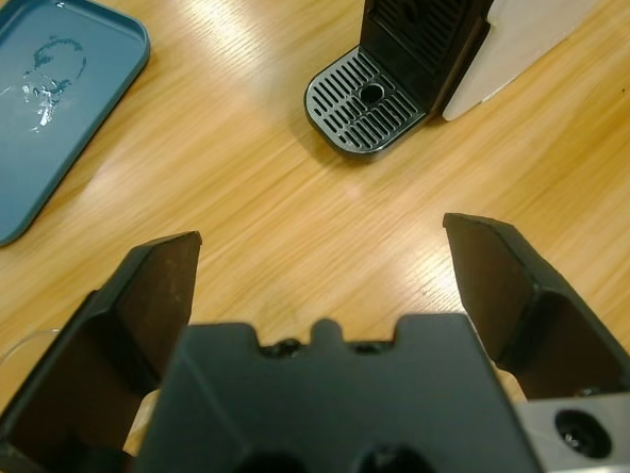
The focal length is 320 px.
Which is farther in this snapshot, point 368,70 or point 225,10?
point 225,10

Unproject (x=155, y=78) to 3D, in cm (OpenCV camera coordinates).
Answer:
(-14.6, -14.4, 29.9)

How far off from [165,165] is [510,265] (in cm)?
27.4

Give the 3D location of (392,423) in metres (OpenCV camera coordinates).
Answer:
(0.011, 0.026, 0.042)

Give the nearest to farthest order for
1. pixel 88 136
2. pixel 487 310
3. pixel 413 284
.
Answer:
pixel 487 310 < pixel 413 284 < pixel 88 136

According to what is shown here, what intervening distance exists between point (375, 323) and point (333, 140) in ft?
0.482

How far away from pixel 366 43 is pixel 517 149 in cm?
15.7

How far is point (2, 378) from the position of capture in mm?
232

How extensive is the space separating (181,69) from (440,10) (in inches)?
8.87

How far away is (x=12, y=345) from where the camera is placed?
239mm

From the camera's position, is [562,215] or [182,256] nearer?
[182,256]

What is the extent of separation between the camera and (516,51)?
23.6 cm

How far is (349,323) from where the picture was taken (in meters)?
0.242

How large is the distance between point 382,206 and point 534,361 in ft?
0.647

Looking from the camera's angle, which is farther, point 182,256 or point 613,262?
point 613,262

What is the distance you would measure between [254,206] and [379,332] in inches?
5.66

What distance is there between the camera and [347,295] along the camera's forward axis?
9.73 inches

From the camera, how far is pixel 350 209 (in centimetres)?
26.5

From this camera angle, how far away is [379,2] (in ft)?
0.743

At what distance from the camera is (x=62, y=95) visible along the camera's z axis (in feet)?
0.956

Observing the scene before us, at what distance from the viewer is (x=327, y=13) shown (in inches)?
12.43

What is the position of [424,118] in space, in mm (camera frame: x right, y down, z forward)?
(88, -94, 259)

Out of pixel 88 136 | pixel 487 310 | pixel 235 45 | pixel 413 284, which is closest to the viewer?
pixel 487 310
